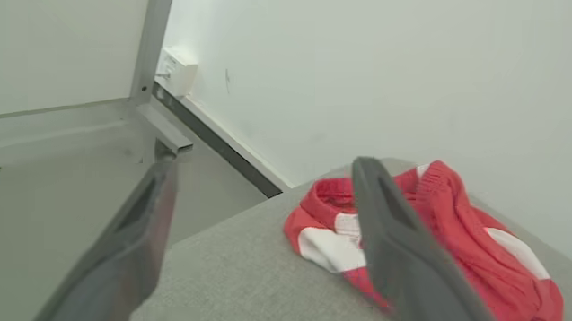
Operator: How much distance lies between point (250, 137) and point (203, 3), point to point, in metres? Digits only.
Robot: 0.31
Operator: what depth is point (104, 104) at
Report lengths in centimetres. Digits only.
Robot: 92
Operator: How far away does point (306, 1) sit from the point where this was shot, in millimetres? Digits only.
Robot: 791
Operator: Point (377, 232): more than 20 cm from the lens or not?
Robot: no
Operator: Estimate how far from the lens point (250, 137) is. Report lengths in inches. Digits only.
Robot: 36
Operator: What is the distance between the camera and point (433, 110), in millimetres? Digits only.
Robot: 696
